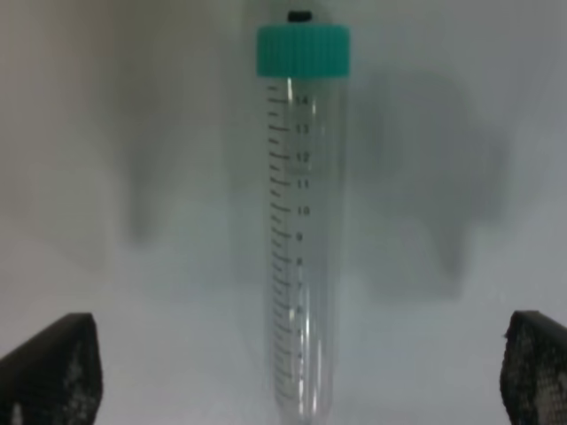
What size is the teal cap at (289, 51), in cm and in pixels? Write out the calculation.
True size ≈ 2.3 cm
Opposite edges: (257, 51), (349, 51)
Apparent size = 349 - 257 = 92 px
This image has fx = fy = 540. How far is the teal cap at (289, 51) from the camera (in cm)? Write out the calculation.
Depth = focal length * true size / apparent size = 540 * 2.3 / 92 = 13.5 cm
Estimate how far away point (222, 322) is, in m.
0.166
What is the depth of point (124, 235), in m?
0.159
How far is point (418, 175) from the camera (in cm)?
15.5
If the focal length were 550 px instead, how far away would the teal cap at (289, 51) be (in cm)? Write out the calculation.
Depth = focal length * true size / apparent size = 550 * 2.3 / 92 = 13.8 cm
